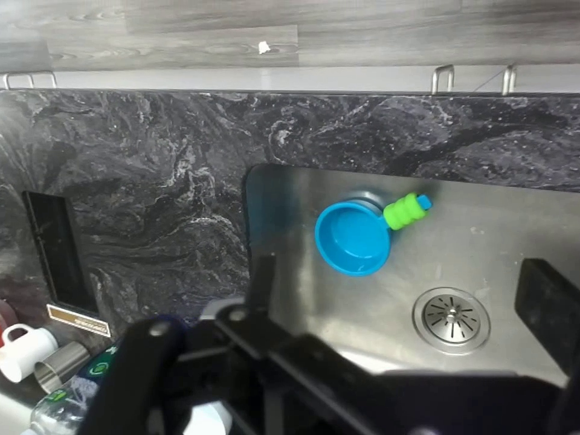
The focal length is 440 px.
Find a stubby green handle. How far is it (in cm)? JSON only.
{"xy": [403, 212], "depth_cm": 60.3}
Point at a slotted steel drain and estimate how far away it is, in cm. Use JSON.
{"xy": [452, 319], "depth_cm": 68.3}
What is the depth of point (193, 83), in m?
0.622
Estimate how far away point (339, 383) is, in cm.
8.4
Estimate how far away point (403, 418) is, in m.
0.072
